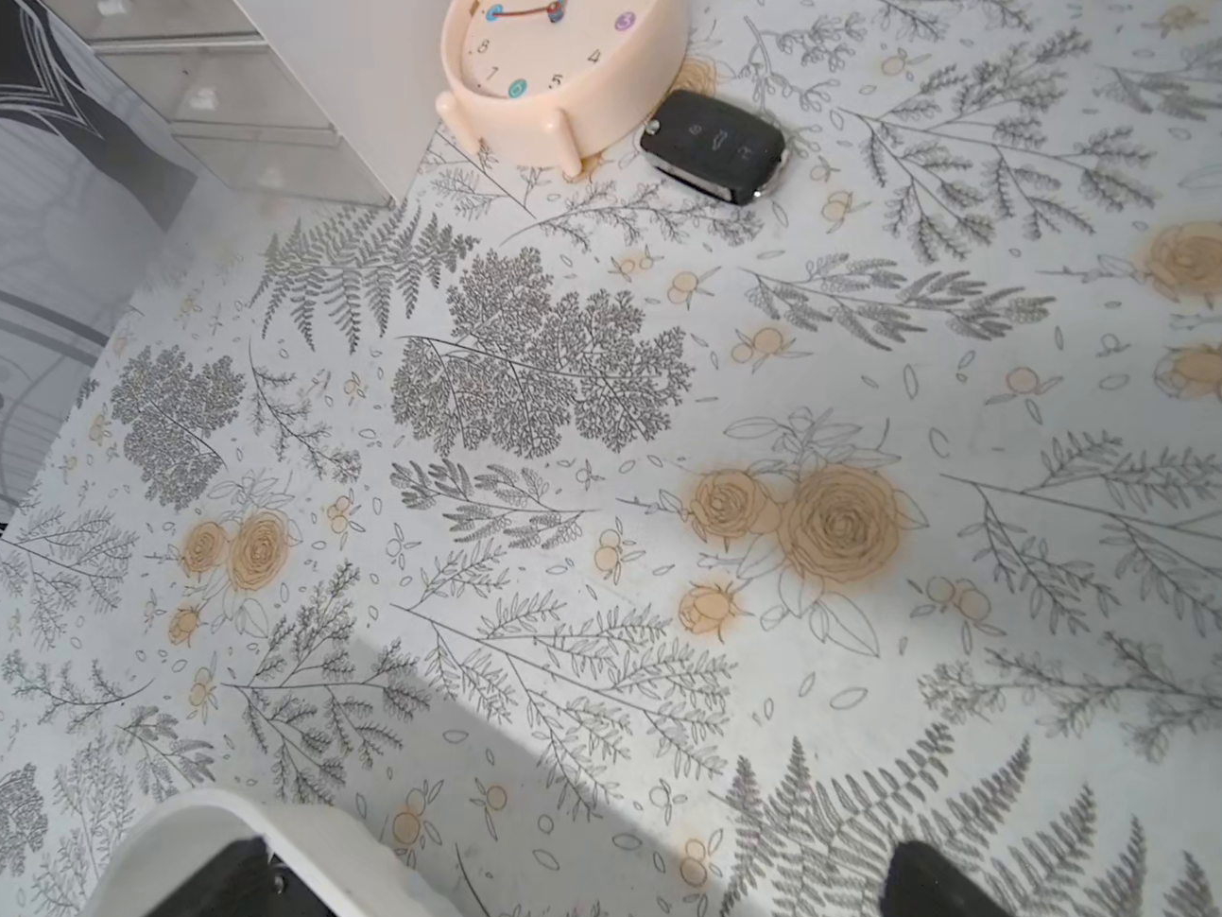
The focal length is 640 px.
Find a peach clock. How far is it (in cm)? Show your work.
Position in the image: (562, 46)
Edge pixels: (442, 62), (682, 62)
Size in the image = 682 - 442 = 240 px
Actual size: about 12.4 cm
Depth = focal length * actual size / size in the image = 640 * 12.4 / 240 = 33.1 cm
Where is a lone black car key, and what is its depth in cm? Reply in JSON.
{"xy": [715, 144], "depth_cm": 27.8}
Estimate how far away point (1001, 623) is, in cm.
20.6
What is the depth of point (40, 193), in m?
0.435
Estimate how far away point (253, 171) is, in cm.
38.9
